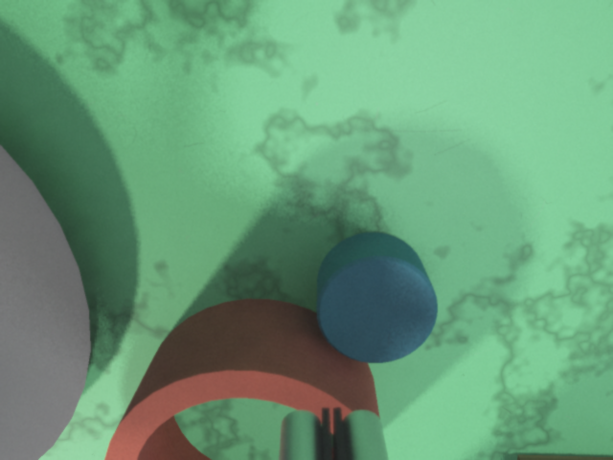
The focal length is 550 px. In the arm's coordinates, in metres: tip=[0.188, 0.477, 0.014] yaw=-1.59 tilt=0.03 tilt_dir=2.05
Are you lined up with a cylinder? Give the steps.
Cylinder: at (374, 298)
Spot straight below the gripper: (327, 324)
Offset right in the picture ≈ 0.016 m
Offset up in the picture ≈ 0.010 m
Picture right, in the arm's axes = (cos(yaw), sin(yaw)) = (cos(-1.59), sin(-1.59)) = (-0.019, -1.000)
Picture up, in the arm's axes = (-sin(yaw), cos(yaw)) = (1.000, -0.019)
Move = offset right × picture right + offset up × picture up = 0.016 × (-0.019, -1.000) + 0.010 × (1.000, -0.019) = (0.010, -0.016) m
Target = tip + move = (0.188, 0.477) + (0.010, -0.016) = (0.198, 0.461) m
Distance to move = √(0.010² + (-0.016)²) = 0.019 m
Lined up (within 0.02 m)? 0.019 < 0.02, so yes
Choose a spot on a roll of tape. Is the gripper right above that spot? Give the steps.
Roll of tape: at (238, 367)
Spot straight below the gripper: (327, 324)
Offset right in the picture ≈ -0.028 m
Offset up in the picture ≈ -0.003 m
Picture right, in the arm's axes = (cos(yaw), sin(yaw)) = (cos(-1.59), sin(-1.59)) = (-0.019, -1.000)
Picture up, in the arm's axes = (-sin(yaw), cos(yaw)) = (1.000, -0.019)
Move = offset right × picture right + offset up × picture up = -0.028 × (-0.019, -1.000) + (-0.003) × (1.000, -0.019) = (-0.002, 0.028) m
Target = tip + move = (0.188, 0.477) + (-0.002, 0.028) = (0.186, 0.505) m
Distance to move = √((-0.002)² + 0.028²) = 0.028 m
Lined up (within 0.02 m)? 0.028 ≥ 0.02, so no
